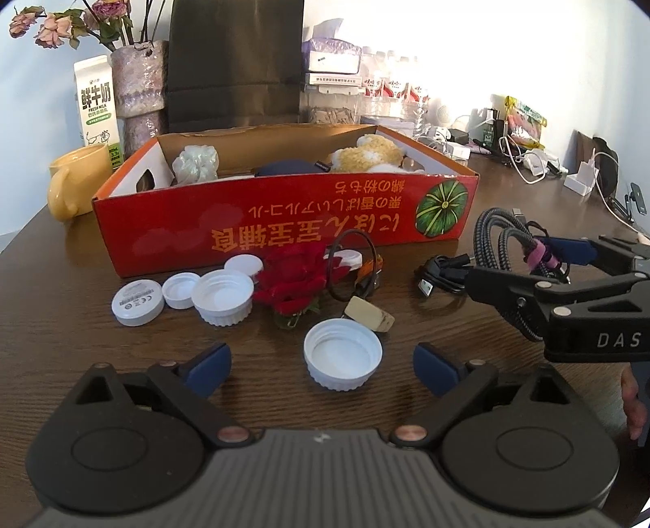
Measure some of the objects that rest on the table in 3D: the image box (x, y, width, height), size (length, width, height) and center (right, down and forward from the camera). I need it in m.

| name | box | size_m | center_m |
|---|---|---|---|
| white plastic bottle cap | [304, 318, 79, 73] | [0.040, 0.038, 0.017] | [0.010, 0.051, 0.158] |
| small wooden block | [344, 296, 51, 37] | [0.028, 0.013, 0.026] | [0.025, 0.036, 0.174] |
| white plastic bottle cap | [192, 270, 62, 57] | [0.038, 0.037, 0.018] | [-0.065, 0.024, 0.188] |

